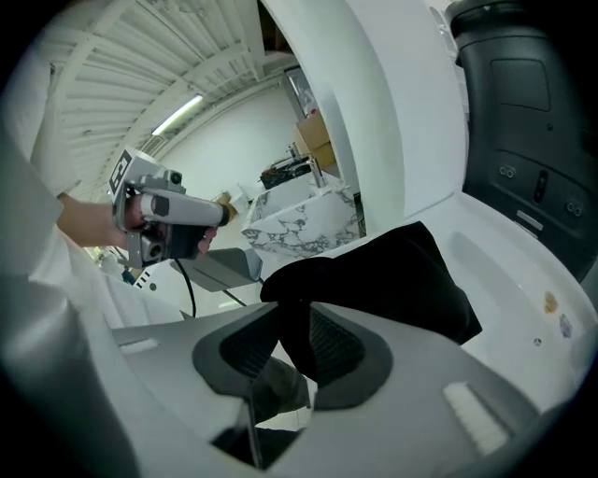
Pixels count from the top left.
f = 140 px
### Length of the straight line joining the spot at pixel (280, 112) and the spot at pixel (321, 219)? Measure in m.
About 3.35 m

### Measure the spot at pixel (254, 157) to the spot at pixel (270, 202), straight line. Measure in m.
About 2.82 m

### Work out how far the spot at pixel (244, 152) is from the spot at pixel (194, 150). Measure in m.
About 1.35 m

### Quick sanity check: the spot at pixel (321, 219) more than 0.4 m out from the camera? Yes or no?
Yes

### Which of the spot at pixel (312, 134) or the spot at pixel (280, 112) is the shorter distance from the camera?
The spot at pixel (312, 134)

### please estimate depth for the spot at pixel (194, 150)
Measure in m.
About 2.81 m

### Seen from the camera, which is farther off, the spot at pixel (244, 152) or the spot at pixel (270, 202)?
The spot at pixel (244, 152)

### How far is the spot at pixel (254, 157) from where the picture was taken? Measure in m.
About 3.05 m

